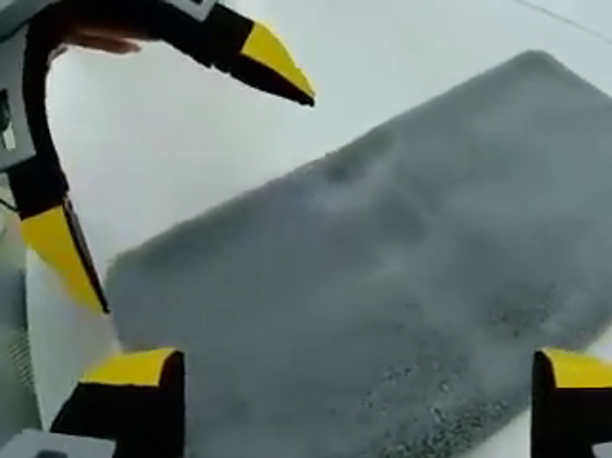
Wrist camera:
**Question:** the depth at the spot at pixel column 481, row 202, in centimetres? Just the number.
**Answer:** 19.9

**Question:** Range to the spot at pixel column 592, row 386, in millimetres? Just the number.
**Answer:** 73

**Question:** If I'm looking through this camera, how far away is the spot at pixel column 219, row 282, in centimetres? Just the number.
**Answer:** 20.8

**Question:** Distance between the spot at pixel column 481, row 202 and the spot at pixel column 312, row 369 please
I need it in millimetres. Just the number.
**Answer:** 121

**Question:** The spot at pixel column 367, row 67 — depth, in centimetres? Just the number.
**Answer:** 33.0

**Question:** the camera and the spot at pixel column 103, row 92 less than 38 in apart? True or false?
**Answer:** true

